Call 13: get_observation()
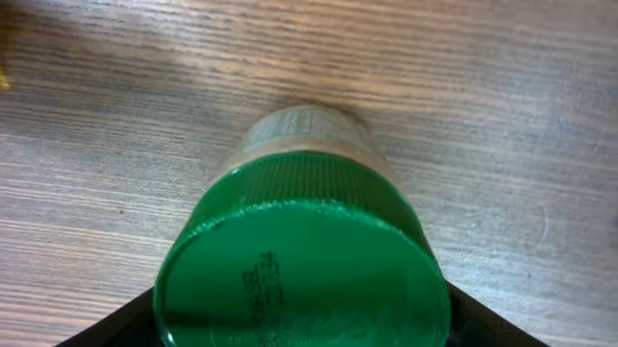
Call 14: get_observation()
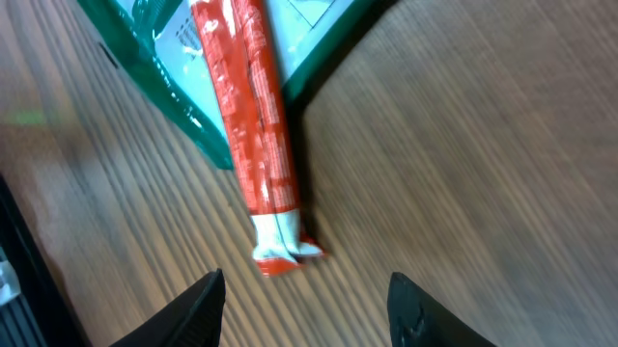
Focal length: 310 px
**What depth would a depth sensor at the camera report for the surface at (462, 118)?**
~103 millimeters

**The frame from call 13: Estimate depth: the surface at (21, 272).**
~177 millimeters

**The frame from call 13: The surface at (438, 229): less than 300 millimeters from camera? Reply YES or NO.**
YES

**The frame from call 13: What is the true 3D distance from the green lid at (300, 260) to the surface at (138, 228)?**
~133 millimeters

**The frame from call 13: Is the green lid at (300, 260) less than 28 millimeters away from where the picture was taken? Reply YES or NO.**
NO

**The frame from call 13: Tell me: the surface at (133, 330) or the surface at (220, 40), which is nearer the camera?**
the surface at (133, 330)

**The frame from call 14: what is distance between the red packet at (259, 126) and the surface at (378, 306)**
~85 millimeters

